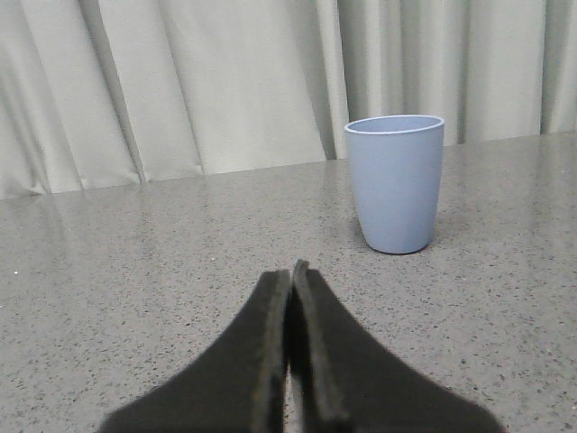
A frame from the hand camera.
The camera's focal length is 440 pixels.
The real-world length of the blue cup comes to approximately 12.2 cm.
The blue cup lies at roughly 32.9 cm from the camera.
